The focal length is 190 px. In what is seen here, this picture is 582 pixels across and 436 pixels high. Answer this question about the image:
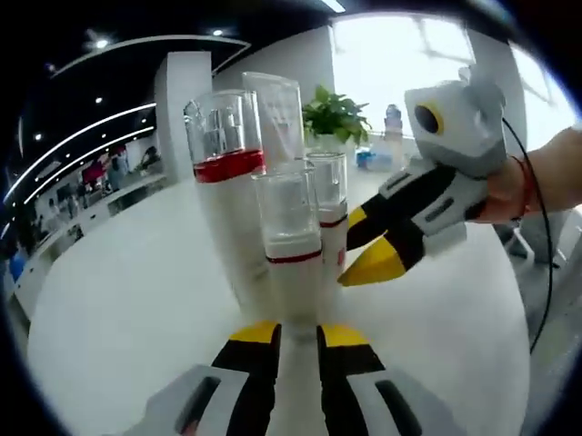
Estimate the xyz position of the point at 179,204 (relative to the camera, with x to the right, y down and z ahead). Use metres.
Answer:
(-0.354, -0.096, 0.480)

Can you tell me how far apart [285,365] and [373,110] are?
2.250 meters

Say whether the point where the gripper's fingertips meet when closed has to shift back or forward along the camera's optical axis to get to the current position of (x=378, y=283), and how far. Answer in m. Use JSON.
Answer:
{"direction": "forward", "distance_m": 0.055}

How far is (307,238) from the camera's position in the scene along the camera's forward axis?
9.2 cm

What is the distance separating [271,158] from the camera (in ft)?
0.374

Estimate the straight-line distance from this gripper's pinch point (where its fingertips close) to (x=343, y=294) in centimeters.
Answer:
6.6

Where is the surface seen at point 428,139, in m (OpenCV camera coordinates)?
(0.095, -0.072, 0.105)

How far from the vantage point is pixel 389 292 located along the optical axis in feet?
0.552

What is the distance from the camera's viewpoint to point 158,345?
122mm

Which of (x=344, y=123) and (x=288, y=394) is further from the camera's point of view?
(x=344, y=123)

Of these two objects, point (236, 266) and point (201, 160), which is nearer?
point (201, 160)

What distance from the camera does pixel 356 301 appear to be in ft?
0.541

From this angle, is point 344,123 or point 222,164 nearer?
point 222,164

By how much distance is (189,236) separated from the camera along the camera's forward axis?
0.990ft

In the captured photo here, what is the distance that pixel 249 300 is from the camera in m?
0.133

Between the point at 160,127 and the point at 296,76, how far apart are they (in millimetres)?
2017

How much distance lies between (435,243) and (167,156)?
296.4 centimetres

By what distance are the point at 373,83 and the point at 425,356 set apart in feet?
7.585

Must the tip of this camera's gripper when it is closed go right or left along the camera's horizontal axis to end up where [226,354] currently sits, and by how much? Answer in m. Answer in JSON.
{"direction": "left", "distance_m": 0.029}

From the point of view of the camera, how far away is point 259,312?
139 mm

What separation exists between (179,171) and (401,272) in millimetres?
2681

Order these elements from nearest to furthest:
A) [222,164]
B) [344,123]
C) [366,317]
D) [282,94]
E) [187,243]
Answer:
1. [222,164]
2. [282,94]
3. [366,317]
4. [187,243]
5. [344,123]

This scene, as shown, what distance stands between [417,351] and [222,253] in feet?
0.531

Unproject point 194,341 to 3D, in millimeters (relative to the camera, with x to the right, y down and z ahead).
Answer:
(-93, 92, 132)

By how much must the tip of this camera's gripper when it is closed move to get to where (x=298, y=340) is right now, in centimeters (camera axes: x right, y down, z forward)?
(0.1, 3.0, 1.3)

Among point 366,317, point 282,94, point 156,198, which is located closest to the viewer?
point 282,94

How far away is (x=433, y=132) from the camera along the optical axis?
0.308ft
